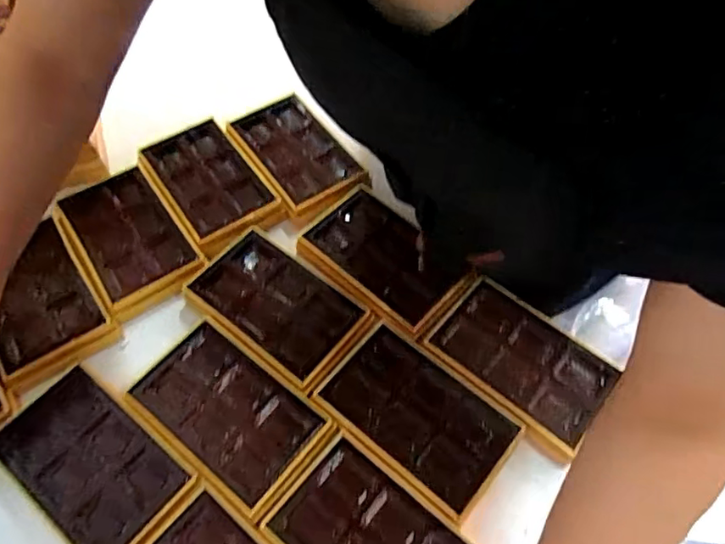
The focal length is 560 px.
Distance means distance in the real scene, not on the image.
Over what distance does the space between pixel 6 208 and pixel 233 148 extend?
0.285 meters

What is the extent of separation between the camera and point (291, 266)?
575 mm

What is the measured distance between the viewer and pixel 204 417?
488 mm

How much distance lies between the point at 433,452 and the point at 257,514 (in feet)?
0.510

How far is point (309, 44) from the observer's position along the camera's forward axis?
34.4 cm

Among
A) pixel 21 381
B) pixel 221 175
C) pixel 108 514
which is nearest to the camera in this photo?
pixel 108 514

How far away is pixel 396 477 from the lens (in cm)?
46.6

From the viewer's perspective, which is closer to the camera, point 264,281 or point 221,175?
point 264,281

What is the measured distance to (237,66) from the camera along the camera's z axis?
68.6cm

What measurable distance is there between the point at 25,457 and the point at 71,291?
16.2cm

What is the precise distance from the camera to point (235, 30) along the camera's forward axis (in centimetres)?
67.9

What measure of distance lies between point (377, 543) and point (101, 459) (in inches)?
9.59

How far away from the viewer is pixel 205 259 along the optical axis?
58.0cm

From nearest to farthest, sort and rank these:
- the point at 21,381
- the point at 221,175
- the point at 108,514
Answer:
the point at 108,514
the point at 21,381
the point at 221,175

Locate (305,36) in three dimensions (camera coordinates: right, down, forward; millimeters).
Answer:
(-35, -143, 341)

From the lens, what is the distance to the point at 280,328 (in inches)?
21.12

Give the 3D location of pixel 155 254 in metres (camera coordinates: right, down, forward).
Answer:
(-0.215, -0.018, 0.580)

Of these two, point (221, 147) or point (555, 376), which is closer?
point (555, 376)

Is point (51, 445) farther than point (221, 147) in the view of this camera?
No

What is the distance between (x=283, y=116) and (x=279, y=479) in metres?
0.440

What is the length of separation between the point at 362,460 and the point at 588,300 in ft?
0.988

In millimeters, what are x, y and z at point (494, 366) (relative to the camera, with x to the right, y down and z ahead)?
(125, 89, 523)

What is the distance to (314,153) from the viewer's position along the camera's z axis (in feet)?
2.205
